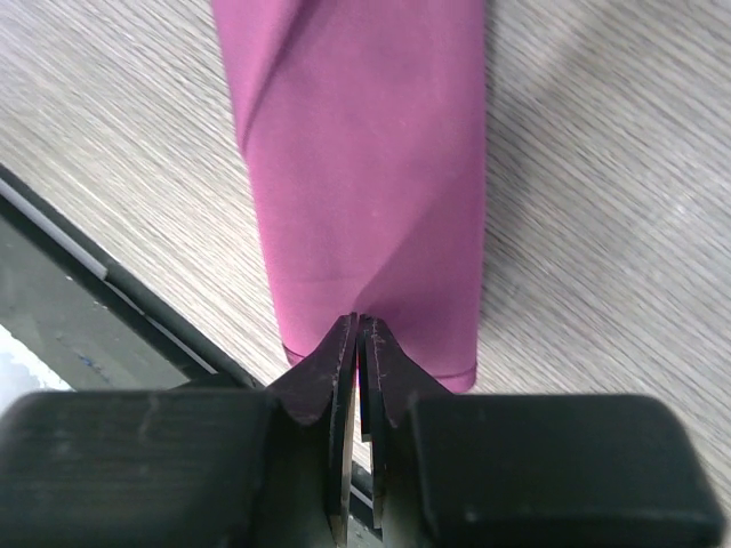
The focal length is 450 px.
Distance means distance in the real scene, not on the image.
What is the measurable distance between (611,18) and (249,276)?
16.4cm

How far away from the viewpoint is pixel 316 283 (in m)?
0.16

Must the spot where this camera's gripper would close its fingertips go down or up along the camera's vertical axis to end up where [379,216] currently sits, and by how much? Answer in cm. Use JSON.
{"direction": "up", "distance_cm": 3.7}

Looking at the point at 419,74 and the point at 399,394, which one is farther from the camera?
the point at 419,74

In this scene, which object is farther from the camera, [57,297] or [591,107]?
[57,297]

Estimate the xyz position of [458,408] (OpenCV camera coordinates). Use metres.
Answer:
(0.007, 0.010, 0.034)

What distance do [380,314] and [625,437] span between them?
127mm

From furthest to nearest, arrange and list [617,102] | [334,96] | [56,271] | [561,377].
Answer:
[56,271] > [561,377] > [334,96] > [617,102]

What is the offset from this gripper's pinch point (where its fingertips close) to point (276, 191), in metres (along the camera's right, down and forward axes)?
(-0.030, -0.048, 0.011)

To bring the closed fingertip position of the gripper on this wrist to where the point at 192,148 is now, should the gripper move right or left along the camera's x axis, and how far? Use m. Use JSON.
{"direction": "left", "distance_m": 0.071}

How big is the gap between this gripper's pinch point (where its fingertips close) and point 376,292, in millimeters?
15

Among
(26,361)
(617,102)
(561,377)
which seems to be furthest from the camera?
(26,361)

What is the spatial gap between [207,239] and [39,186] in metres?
0.12

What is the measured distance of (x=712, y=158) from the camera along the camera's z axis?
11.8 cm

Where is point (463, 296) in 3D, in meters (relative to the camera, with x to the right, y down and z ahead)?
(0.033, 0.008, 0.153)

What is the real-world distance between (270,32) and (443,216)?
8.0 cm

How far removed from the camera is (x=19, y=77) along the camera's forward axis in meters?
0.21

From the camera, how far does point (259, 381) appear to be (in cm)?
24.1

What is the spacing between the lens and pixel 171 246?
8.67 inches

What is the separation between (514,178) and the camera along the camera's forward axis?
0.463 feet

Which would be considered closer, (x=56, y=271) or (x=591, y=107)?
(x=591, y=107)

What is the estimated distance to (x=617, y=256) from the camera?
139mm

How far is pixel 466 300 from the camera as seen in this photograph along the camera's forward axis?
0.15 meters

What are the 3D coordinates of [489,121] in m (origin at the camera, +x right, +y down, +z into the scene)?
(0.037, -0.047, 0.137)

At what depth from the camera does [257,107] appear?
154mm

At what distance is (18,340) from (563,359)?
37.0cm

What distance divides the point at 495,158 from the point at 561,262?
4.1cm
